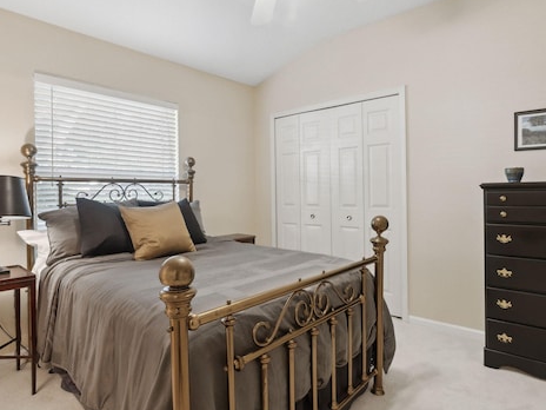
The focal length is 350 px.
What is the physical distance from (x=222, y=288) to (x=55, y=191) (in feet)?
6.40

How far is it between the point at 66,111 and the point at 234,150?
1.76m

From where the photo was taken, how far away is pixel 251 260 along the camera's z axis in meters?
2.16

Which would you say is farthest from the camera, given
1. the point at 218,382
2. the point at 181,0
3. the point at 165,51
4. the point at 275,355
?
the point at 165,51

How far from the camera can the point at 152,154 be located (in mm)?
3346

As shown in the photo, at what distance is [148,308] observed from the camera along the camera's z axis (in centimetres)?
133

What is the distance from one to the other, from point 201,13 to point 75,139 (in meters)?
1.45

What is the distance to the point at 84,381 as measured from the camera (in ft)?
5.25

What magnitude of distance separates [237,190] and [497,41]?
2836 mm

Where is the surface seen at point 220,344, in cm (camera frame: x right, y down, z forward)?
(-17, 46, 116)

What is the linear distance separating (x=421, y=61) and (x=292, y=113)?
4.73 feet

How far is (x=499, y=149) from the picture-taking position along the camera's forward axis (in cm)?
256

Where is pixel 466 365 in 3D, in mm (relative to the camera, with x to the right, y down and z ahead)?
(1292, 1070, 2288)

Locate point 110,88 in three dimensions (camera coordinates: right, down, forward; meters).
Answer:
(-1.40, -1.00, 3.01)

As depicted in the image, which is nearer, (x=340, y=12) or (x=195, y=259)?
(x=195, y=259)

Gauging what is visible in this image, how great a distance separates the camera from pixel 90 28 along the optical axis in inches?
110

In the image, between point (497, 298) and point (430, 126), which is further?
point (430, 126)

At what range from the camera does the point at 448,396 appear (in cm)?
194

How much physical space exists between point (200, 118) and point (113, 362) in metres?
2.79

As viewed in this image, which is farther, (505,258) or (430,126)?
(430,126)

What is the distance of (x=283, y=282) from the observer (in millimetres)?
1644

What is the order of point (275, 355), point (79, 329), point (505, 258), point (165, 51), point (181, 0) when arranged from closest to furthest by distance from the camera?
point (275, 355) → point (79, 329) → point (505, 258) → point (181, 0) → point (165, 51)

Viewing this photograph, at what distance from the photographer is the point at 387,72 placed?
3.13 meters
